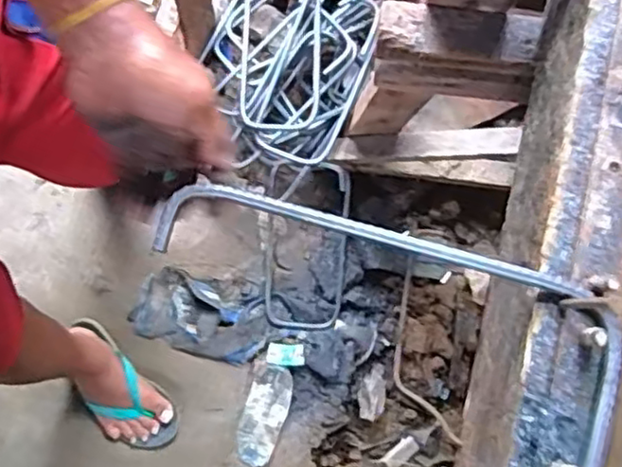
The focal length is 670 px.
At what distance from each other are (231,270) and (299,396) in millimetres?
259

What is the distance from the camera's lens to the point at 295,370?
4.023 ft

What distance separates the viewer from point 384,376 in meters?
1.289

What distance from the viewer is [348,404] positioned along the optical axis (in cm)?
125.7

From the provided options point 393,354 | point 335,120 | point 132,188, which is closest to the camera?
point 132,188

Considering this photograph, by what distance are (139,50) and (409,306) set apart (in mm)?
995

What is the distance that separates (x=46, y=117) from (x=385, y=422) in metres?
0.918

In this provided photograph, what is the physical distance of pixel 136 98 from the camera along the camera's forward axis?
0.408 m

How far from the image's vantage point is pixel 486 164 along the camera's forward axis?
1.228 metres

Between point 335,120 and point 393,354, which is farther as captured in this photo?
point 393,354

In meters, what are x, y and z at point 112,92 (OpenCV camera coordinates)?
(-0.123, -0.088, 0.408)

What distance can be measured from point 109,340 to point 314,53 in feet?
2.036

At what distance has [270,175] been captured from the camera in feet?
4.038

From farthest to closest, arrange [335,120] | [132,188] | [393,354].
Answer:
1. [393,354]
2. [335,120]
3. [132,188]

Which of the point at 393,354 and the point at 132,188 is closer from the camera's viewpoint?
the point at 132,188

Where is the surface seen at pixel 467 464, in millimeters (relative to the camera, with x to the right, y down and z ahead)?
(113, 167, 499)

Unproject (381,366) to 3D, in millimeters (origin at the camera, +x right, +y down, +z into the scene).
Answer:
(131, 250, 1291)

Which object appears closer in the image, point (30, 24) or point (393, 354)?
point (30, 24)

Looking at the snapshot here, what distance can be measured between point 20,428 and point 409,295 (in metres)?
0.746

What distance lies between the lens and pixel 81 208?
1245 mm

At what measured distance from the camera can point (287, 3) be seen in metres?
1.273

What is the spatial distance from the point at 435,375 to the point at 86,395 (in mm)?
642

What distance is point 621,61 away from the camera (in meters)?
0.457
